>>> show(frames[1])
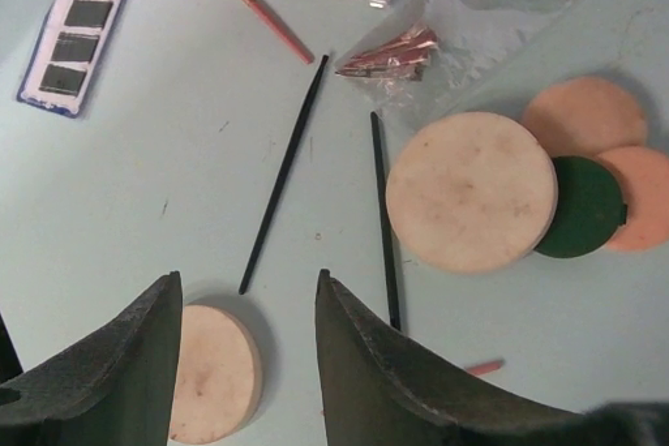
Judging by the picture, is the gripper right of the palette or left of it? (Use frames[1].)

Right.

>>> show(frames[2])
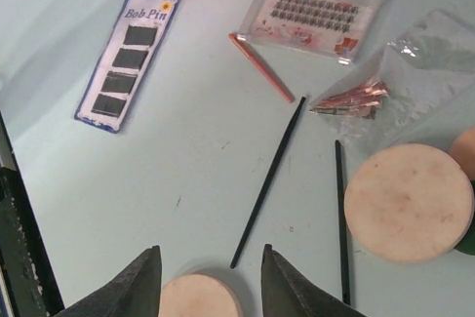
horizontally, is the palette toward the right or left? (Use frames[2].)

Right.

